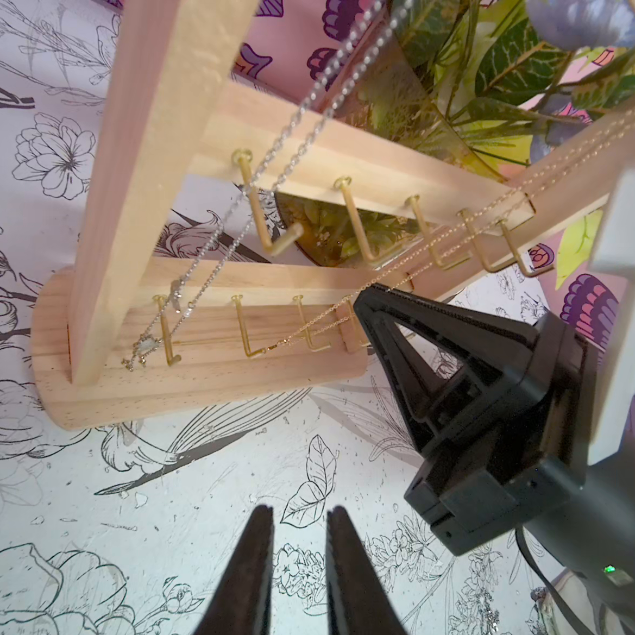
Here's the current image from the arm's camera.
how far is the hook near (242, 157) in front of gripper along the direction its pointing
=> around 4.9 centimeters
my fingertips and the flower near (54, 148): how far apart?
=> around 28.4 centimeters
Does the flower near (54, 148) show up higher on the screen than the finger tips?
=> yes
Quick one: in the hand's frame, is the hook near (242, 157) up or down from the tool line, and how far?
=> 8.0 centimeters up
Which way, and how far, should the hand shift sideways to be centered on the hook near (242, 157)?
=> 1.7 centimeters to the left
